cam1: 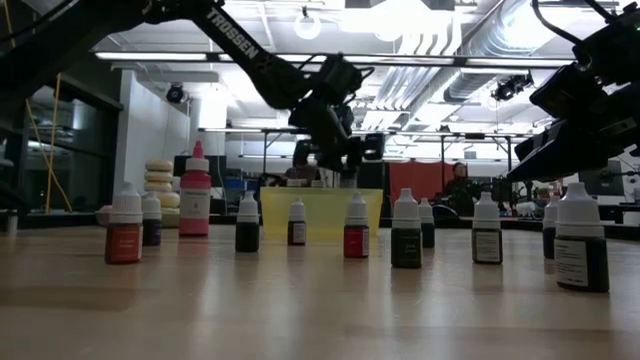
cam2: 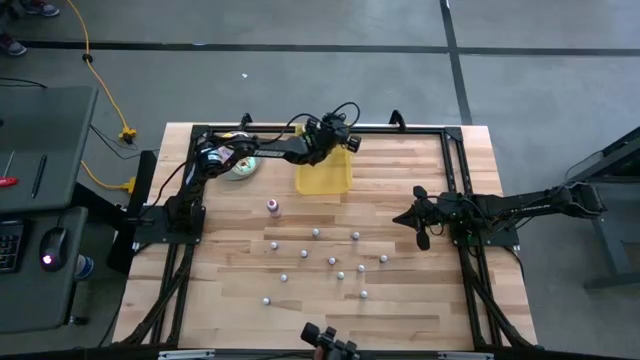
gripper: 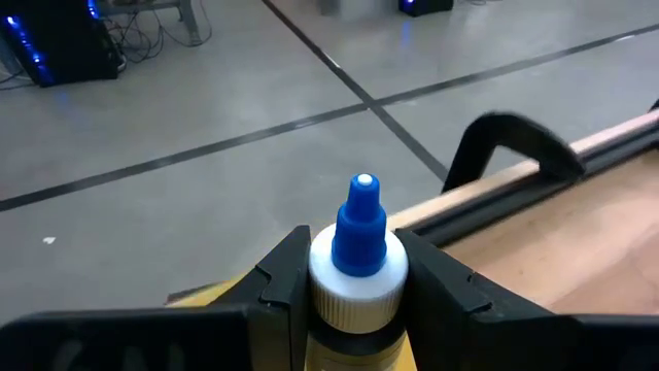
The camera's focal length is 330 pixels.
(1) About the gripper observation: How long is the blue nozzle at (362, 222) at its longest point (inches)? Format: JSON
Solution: {"result_in": 1.0}
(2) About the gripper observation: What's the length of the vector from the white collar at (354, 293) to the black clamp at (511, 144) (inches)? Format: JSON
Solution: {"result_in": 10.2}
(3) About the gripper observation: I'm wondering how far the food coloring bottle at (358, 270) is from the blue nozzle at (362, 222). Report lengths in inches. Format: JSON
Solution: {"result_in": 0.5}
